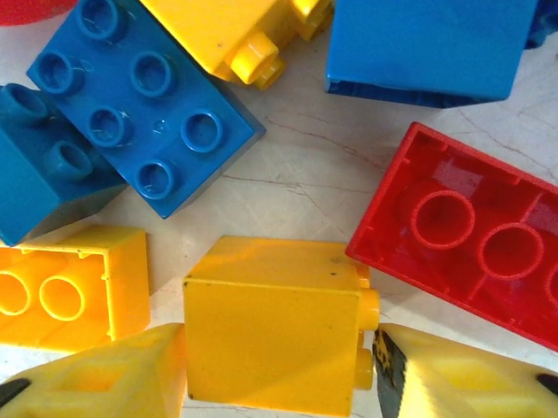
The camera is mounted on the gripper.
What distance is there between the spot at pixel 307,364 and the spot at pixel 465,303 in centimetres?
Answer:
Approx. 3.8 centimeters
What distance separates the spot at pixel 281,113 from the camera in centimetres?
Answer:
Approx. 9.5 centimeters
What depth would a depth sensor at the camera report for the spot at pixel 380,172 in centimetres?
Answer:
Approx. 9.5 centimeters
how far away is the spot at pixel 465,303 from the camera in this shot
In centimetres, please.
Answer:
Approx. 7.8 centimeters
